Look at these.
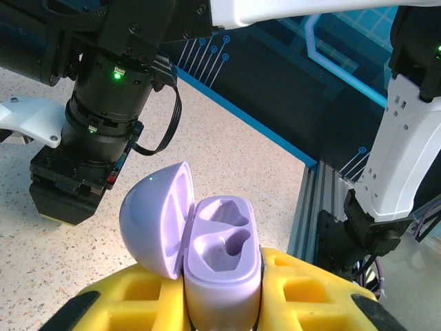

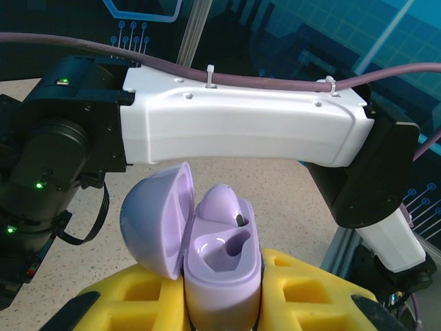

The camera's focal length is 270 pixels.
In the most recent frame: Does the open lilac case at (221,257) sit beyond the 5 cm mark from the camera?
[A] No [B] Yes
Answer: B
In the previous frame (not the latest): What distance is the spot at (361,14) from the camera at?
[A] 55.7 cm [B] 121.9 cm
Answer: A
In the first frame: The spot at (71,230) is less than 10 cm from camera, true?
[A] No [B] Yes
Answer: A
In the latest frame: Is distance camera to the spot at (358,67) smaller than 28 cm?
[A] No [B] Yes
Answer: A
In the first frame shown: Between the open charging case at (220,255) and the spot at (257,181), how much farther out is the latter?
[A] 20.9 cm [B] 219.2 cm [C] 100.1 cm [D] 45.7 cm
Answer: D
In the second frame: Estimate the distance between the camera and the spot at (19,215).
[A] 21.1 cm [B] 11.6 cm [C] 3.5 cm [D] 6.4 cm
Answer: A
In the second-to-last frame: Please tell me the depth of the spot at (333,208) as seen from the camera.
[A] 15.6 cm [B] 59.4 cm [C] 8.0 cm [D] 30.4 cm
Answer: B
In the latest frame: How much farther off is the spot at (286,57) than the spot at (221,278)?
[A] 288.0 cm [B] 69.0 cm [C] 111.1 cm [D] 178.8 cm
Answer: B
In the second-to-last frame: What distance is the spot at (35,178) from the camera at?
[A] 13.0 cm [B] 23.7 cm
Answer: B
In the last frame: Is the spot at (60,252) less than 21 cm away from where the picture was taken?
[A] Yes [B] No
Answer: B
